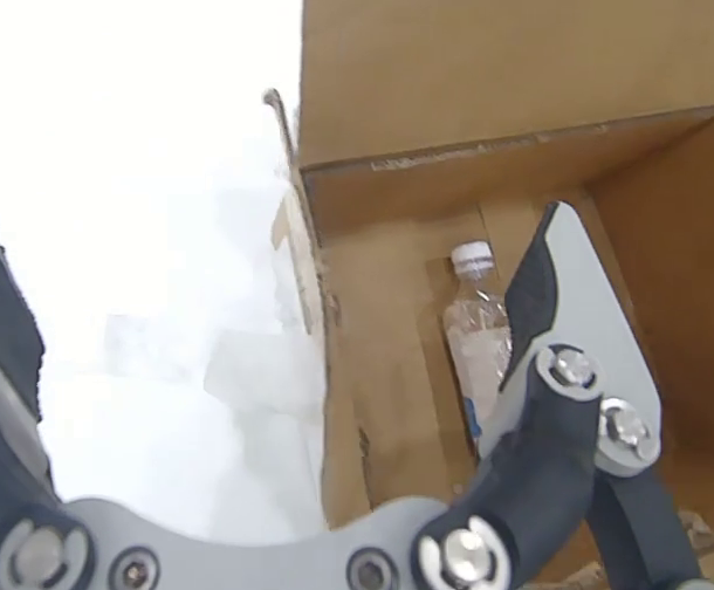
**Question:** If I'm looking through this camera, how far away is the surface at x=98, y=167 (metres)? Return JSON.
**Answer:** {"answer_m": 0.430}

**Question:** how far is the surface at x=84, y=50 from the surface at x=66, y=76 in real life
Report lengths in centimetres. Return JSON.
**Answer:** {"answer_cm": 3.0}

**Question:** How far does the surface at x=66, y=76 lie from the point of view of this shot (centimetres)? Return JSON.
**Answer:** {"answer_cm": 42.9}

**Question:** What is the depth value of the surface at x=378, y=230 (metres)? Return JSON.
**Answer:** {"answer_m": 0.479}

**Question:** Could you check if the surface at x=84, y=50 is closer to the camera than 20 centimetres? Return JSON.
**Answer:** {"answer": false}

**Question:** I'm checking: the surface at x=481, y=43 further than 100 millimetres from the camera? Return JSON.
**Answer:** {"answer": true}

